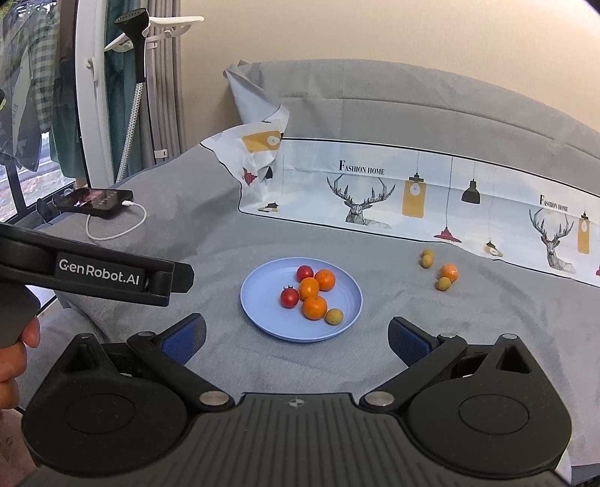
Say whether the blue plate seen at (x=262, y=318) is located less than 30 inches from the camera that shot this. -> Yes.
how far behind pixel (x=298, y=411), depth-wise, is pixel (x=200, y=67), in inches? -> 33.4 inches.
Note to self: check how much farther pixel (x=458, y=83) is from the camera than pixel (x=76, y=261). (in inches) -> 18.6 inches.
